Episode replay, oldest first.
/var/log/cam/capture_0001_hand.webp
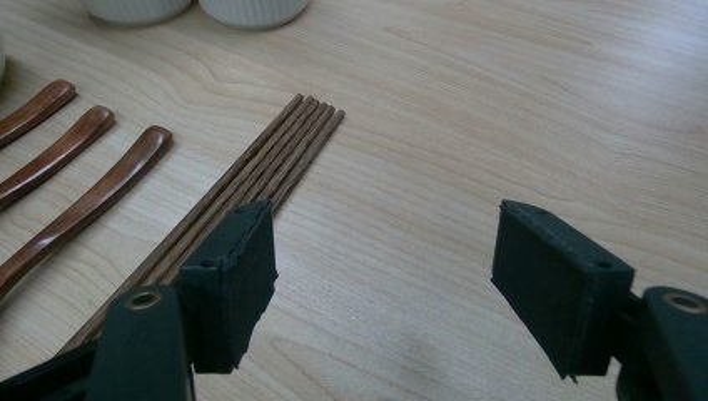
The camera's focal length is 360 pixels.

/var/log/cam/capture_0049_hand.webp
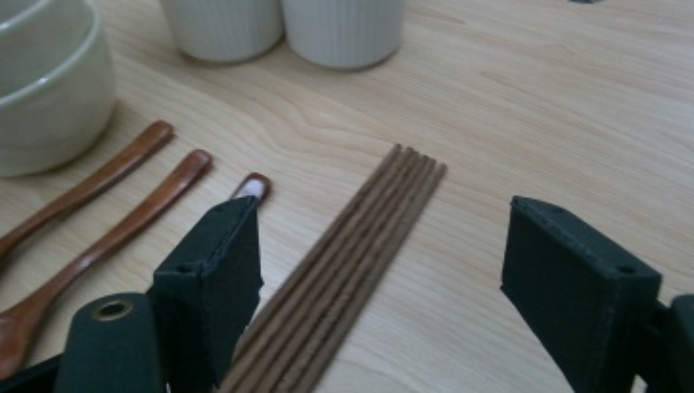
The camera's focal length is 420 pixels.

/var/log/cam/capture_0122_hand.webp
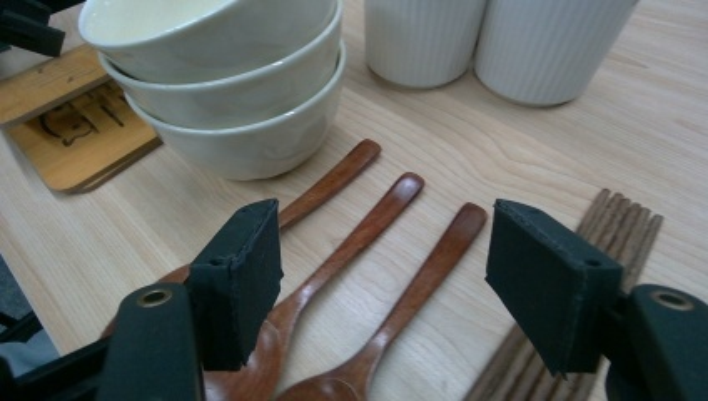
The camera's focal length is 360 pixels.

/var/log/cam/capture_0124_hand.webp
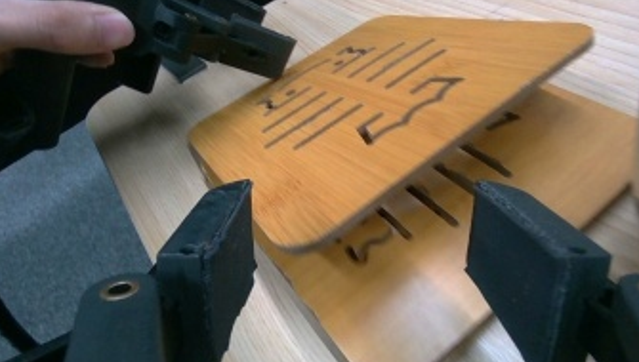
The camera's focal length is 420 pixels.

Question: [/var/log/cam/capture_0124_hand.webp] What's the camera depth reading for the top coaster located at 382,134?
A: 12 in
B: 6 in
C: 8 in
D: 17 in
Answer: B

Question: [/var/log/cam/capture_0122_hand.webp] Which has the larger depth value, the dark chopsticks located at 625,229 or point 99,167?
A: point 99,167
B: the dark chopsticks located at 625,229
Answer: A

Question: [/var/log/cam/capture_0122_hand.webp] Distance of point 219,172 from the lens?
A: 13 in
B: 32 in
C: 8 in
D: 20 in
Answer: C

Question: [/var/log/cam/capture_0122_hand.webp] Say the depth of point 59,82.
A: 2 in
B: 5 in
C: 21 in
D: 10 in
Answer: D

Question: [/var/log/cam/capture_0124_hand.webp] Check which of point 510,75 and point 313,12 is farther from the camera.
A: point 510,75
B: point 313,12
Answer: B

